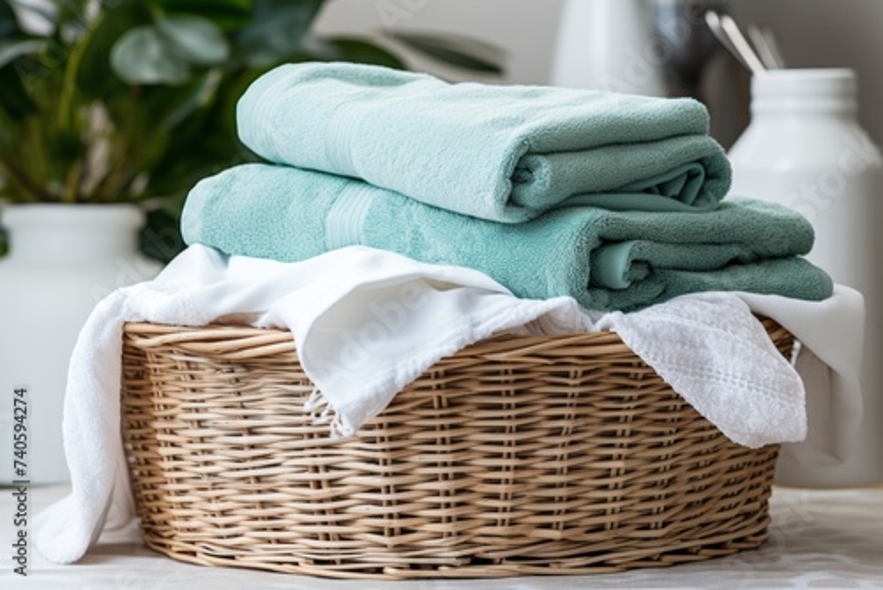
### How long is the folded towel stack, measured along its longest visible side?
0.37 m

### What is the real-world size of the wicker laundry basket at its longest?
0.38 m

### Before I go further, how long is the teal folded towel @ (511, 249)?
0.40 m

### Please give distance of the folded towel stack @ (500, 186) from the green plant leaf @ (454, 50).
0.72 m

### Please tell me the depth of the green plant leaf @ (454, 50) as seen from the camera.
2.08 m

